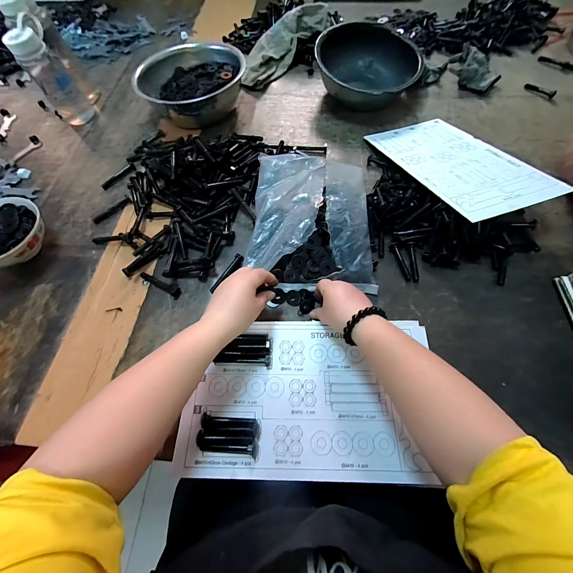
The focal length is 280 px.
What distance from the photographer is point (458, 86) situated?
70.1 centimetres

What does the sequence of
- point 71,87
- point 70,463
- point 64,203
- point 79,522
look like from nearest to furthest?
1. point 79,522
2. point 70,463
3. point 64,203
4. point 71,87

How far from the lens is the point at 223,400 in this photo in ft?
1.207

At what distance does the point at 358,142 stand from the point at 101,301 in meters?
0.614

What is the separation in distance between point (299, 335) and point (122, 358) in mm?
270

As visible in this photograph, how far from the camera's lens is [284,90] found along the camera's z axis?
2.354 feet

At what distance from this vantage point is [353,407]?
35.9cm

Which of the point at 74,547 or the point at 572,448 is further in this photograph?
the point at 572,448

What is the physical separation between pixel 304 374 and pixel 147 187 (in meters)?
0.479

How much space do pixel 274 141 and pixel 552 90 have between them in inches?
26.89

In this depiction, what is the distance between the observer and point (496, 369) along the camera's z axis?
1.287 feet

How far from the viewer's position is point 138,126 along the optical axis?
26.63 inches

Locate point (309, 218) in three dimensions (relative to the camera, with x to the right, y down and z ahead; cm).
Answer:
(3.6, -10.6, 43.2)

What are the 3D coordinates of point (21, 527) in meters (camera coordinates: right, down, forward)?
(-0.165, 0.150, 0.172)

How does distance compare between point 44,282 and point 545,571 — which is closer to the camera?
point 545,571

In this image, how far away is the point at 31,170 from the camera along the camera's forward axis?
24.19 inches

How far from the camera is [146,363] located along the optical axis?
0.876 feet

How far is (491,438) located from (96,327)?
0.519 m

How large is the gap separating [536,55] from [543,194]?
25.36 inches

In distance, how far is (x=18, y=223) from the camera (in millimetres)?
473

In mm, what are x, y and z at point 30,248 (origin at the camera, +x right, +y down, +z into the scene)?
(-432, -64, 465)

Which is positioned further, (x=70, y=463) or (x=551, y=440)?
(x=551, y=440)

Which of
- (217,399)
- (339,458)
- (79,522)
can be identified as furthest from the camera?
(217,399)
